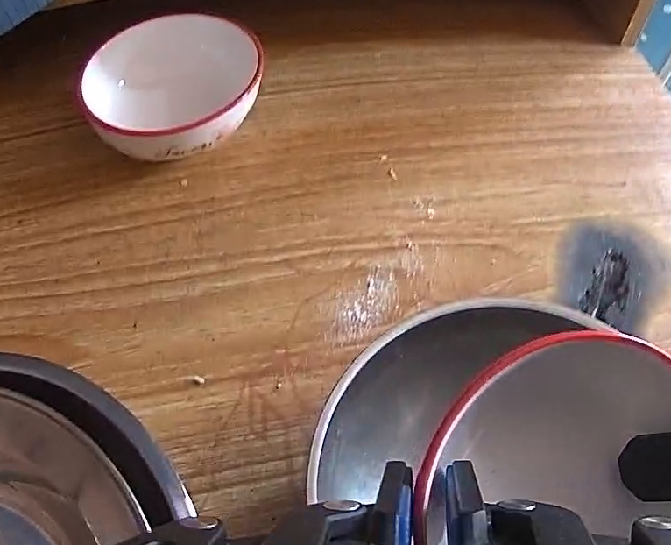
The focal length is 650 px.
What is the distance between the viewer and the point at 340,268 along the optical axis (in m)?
0.275

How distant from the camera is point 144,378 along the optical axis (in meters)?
0.245

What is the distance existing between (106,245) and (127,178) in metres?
0.039

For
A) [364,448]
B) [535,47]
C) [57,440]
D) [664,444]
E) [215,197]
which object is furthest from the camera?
[535,47]

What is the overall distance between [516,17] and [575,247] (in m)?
0.183

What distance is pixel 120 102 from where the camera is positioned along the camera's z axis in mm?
304

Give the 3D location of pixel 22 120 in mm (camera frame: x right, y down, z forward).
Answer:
(-172, -84, 321)

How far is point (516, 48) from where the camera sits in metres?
0.369

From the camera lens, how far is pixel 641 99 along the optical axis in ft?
1.152

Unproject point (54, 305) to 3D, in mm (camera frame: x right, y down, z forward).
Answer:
(-121, 12, 261)

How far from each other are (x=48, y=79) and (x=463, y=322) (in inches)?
11.18

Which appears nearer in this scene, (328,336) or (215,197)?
(328,336)

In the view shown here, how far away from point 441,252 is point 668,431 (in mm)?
148

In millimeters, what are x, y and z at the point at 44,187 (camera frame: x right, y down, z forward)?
(-143, -43, 296)

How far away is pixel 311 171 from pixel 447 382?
14.8 cm

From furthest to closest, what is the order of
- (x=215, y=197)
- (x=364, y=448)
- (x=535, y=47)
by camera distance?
(x=535, y=47) → (x=215, y=197) → (x=364, y=448)

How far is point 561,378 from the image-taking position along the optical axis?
0.159 meters

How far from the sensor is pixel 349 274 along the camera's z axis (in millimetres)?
274

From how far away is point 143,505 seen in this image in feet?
0.632

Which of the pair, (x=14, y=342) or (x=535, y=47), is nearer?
(x=14, y=342)

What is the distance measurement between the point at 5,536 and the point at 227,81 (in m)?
0.222

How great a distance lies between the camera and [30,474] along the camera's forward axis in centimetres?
20.6

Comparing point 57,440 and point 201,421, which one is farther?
point 201,421
